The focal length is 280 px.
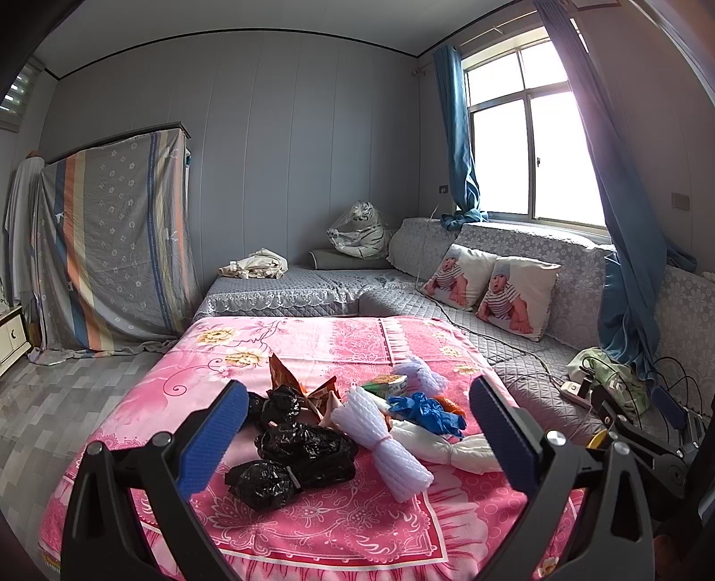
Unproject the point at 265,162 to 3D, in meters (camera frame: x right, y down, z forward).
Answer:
(-0.820, -1.266, 2.115)

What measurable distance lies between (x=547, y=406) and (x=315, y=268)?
1.966 metres

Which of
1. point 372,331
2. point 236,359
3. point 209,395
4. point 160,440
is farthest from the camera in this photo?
point 372,331

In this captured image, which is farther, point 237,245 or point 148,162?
point 237,245

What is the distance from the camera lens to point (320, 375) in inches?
19.70

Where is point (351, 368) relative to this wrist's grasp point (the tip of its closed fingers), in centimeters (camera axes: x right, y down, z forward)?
(-1.1, 9.1, 39.8)

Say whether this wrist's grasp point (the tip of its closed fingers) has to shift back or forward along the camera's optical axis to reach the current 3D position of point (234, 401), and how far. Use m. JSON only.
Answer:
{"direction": "back", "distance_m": 0.031}

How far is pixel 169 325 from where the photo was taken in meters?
1.697

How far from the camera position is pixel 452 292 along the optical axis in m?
1.450

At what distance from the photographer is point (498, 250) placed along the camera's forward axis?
145.0cm

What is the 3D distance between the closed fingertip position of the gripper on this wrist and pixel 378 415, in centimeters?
19.8

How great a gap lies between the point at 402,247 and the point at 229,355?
1991 mm

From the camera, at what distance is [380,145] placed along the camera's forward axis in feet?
7.960

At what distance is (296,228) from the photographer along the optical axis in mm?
2386

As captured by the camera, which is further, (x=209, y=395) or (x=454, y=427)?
(x=209, y=395)

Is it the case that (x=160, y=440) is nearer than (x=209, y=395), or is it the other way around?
(x=160, y=440)

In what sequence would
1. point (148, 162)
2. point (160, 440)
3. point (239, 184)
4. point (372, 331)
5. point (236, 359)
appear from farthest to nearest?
point (239, 184) → point (148, 162) → point (372, 331) → point (236, 359) → point (160, 440)

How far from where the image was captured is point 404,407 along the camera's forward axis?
0.351m

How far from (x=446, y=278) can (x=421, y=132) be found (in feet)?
6.464

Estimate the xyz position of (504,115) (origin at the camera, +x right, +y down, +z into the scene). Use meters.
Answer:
(1.218, -1.575, 1.641)

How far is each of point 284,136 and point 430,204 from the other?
1.546 m

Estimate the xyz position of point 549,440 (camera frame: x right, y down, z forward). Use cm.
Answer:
(5.8, 4.1, 6.0)

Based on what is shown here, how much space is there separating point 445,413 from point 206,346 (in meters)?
0.534

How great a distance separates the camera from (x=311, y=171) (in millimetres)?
2287

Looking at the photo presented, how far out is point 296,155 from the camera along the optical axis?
2195 mm

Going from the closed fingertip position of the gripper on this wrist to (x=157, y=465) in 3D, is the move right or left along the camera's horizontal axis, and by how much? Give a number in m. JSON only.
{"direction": "left", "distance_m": 0.055}

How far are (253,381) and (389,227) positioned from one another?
2305 mm
